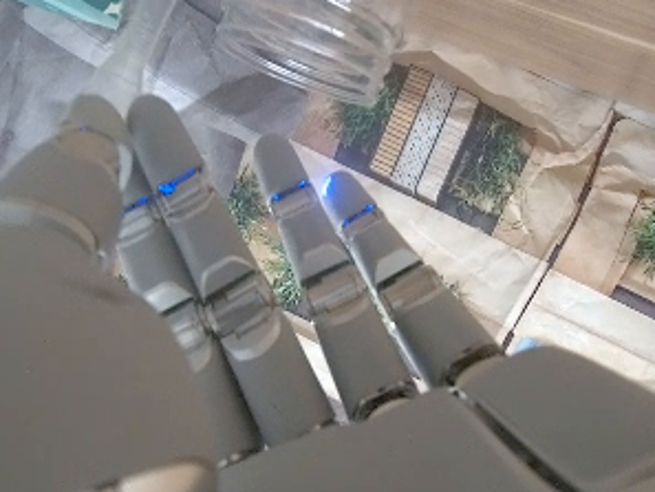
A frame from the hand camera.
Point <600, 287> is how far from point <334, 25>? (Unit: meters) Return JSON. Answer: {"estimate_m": 0.505}
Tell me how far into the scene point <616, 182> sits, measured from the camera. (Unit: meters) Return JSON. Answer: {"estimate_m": 0.596}
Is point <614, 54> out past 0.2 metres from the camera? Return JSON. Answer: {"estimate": true}
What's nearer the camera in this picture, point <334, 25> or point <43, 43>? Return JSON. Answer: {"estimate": "point <334, 25>"}
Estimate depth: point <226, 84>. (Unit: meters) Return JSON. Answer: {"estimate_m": 0.651}
